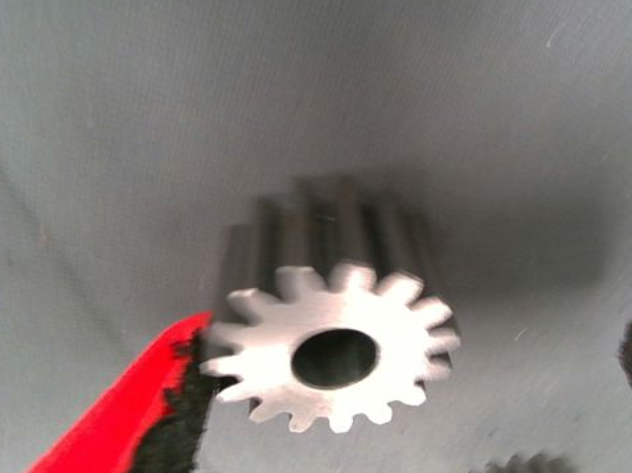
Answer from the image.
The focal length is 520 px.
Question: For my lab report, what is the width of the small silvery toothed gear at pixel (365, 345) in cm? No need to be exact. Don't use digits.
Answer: three centimetres

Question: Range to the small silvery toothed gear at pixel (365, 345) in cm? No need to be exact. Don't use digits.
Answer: eight centimetres

